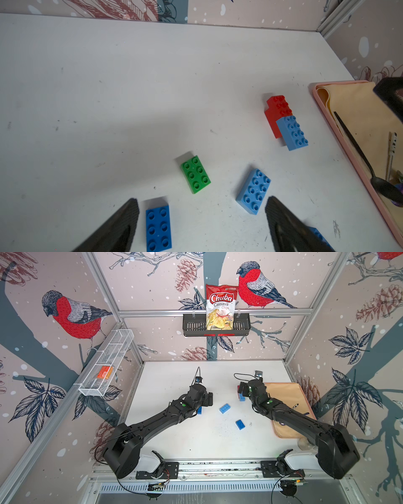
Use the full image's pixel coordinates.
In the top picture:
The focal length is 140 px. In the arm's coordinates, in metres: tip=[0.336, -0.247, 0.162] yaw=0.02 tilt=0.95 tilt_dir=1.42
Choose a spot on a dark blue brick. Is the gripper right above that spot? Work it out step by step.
Dark blue brick: pixel (158, 228)
Spot straight below the gripper: (180, 201)
Gap right in the image ≈ -0.029 m
Gap up in the image ≈ -0.029 m
Image right, in the arm's axes = (cos(yaw), sin(yaw)) = (cos(0.02), sin(0.02)) = (1.000, 0.020)
Image up, in the arm's axes = (-sin(yaw), cos(yaw)) = (-0.020, 1.000)
Move = gap right × image right + gap up × image up = -0.029 × (1.000, 0.020) + (-0.029) × (-0.020, 1.000) = (-0.028, -0.030) m
Goal = tip + move = (0.336, -0.247) + (-0.028, -0.030) = (0.308, -0.277) m
Distance to move = √((-0.028)² + (-0.030)²) = 0.041 m
Lined up (within 0.02 m)? 0.041 ≥ 0.02, so no
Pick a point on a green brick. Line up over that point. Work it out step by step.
Green brick: pixel (195, 174)
Spot straight below the gripper: (180, 201)
Gap right in the image ≈ 0.022 m
Gap up in the image ≈ 0.037 m
Image right, in the arm's axes = (cos(yaw), sin(yaw)) = (cos(0.02), sin(0.02)) = (1.000, 0.020)
Image up, in the arm's axes = (-sin(yaw), cos(yaw)) = (-0.020, 1.000)
Move = gap right × image right + gap up × image up = 0.022 × (1.000, 0.020) + 0.037 × (-0.020, 1.000) = (0.021, 0.037) m
Goal = tip + move = (0.336, -0.247) + (0.021, 0.037) = (0.357, -0.210) m
Distance to move = √(0.021² + 0.037²) = 0.043 m
Lined up to begin with (within 0.02 m)? 0.043 ≥ 0.02, so no
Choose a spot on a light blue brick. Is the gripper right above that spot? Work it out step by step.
Light blue brick: pixel (253, 191)
Spot straight below the gripper: (180, 201)
Gap right in the image ≈ 0.119 m
Gap up in the image ≈ 0.013 m
Image right, in the arm's axes = (cos(yaw), sin(yaw)) = (cos(0.02), sin(0.02)) = (1.000, 0.020)
Image up, in the arm's axes = (-sin(yaw), cos(yaw)) = (-0.020, 1.000)
Move = gap right × image right + gap up × image up = 0.119 × (1.000, 0.020) + 0.013 × (-0.020, 1.000) = (0.119, 0.015) m
Goal = tip + move = (0.336, -0.247) + (0.119, 0.015) = (0.455, -0.232) m
Distance to move = √(0.119² + 0.015²) = 0.120 m
Lined up (within 0.02 m)? 0.120 ≥ 0.02, so no
